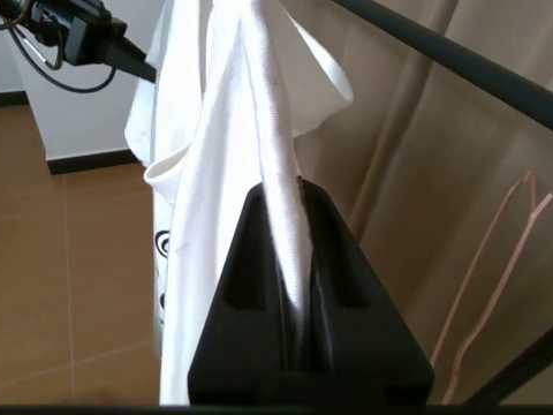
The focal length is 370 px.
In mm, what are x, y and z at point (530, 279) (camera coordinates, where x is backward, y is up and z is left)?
(-567, -108, -381)

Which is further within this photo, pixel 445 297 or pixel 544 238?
pixel 445 297

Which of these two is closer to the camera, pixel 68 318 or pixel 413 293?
pixel 413 293

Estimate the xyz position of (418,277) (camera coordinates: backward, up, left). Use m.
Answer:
(-0.776, -0.144, -0.293)

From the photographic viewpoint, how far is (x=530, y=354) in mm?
343

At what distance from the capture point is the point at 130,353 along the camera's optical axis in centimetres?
120.2

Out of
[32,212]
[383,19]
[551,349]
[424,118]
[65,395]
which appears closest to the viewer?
[551,349]

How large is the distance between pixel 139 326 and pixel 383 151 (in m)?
1.028

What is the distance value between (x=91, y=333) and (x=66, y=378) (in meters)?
0.156

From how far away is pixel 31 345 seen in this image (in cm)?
115.8

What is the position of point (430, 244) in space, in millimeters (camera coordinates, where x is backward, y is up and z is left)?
(-717, -71, -292)

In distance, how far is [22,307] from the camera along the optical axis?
124.1 cm

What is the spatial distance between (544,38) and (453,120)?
170 millimetres

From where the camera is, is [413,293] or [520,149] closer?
[520,149]

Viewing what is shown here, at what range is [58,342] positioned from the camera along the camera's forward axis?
3.865 feet

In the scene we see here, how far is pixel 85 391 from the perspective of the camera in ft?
3.584

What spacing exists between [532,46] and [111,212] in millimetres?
1593

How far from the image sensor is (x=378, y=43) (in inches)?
26.02

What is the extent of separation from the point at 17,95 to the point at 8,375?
159.5cm

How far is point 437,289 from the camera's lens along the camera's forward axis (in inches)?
29.37

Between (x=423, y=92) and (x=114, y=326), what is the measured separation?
1.196 metres

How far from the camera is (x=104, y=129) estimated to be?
5.693ft

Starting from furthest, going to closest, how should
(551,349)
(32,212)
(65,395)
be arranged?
1. (32,212)
2. (65,395)
3. (551,349)
